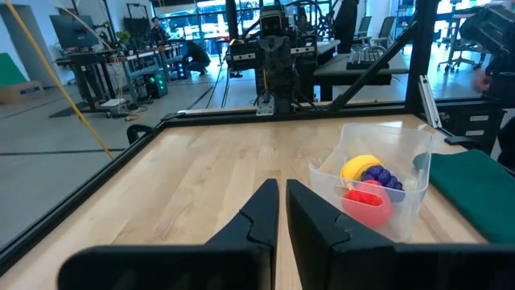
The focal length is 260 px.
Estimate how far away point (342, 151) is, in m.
0.49
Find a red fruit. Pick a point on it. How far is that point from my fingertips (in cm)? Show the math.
Where the fingertips would meet: at (283, 193), depth: about 11.0 cm
Red fruit: at (365, 201), depth: about 32.4 cm
Forward = object depth - fingertip depth = 32.4 - 11.0 = 21.4 cm
Right of the fingertips: about 12.2 cm
Down from the fingertips: about 4.9 cm
Distance = sqrt(forward^2 + right^2 + down^2) = sqrt(21.4^2 + 12.2^2 + 4.9^2) = 25.1 cm
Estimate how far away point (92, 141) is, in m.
3.20
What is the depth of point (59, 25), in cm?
339.5
